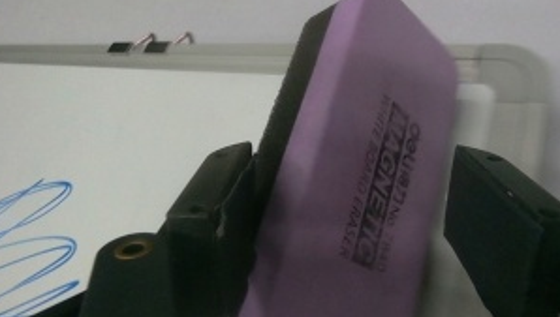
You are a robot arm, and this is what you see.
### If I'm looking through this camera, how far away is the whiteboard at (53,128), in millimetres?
257 millimetres.

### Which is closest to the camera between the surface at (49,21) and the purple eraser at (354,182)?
The purple eraser at (354,182) is nearer the lens.

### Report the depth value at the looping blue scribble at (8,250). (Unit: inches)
The looping blue scribble at (8,250) sits about 8.8 inches away.

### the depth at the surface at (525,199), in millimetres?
Its depth is about 70 millimetres.

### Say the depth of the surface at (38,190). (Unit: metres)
Roughly 0.236 metres.

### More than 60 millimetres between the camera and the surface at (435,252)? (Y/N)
Y

